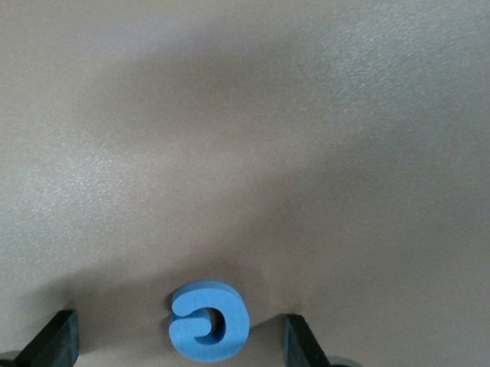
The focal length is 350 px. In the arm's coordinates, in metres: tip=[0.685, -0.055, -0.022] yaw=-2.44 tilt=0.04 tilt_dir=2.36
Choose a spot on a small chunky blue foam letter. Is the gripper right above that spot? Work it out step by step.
Small chunky blue foam letter: at (202, 342)
Going straight down, the gripper lands at: (181, 331)
Error right in the picture ≈ 0.010 m
Error up in the picture ≈ 0.007 m (measured in the arm's xy plane; from this camera angle, the point appears below the landing spot)
Picture right, in the arm's axes = (cos(yaw), sin(yaw)) = (cos(-2.44), sin(-2.44)) = (-0.764, -0.645)
Picture up, in the arm's axes = (-sin(yaw), cos(yaw)) = (0.645, -0.764)
Move = error right · picture right + error up · picture up = 0.010 · (-0.764, -0.645) + 0.007 · (0.645, -0.764) = (-0.003, -0.012) m
Goal = tip + move = (0.685, -0.055) + (-0.003, -0.012) = (0.682, -0.067) m
Distance to move = √((-0.003)² + (-0.012)²) = 0.012 m
Lined up (within 0.02 m)? 0.012 < 0.02, so yes
